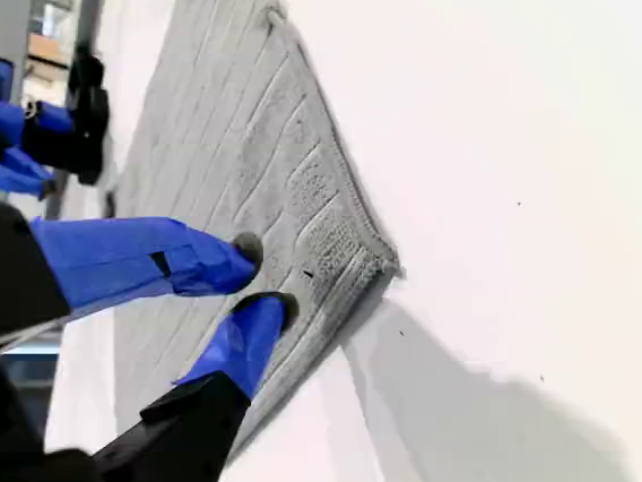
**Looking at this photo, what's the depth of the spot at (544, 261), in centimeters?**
10.3 centimeters

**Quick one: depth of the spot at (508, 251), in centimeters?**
11.1 centimeters

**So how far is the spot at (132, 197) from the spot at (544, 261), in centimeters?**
36.7 centimeters

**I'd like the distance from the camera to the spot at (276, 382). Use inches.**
7.1 inches

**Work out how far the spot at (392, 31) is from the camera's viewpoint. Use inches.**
6.0 inches

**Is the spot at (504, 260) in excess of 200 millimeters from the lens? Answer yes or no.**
no

